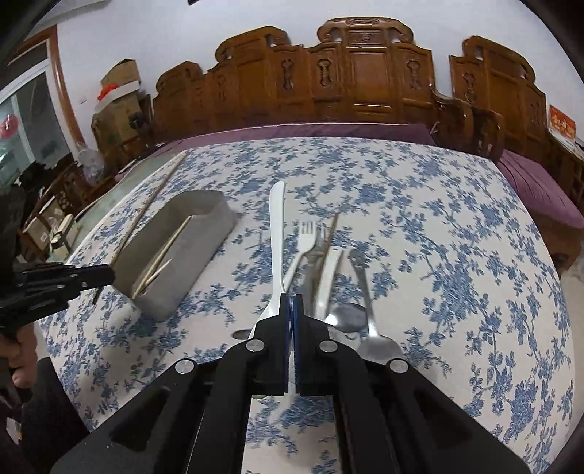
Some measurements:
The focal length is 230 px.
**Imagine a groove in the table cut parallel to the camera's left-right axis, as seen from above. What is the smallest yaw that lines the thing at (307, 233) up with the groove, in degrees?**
78°.

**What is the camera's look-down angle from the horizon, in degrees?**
42°.

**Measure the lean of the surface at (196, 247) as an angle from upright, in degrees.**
1°.

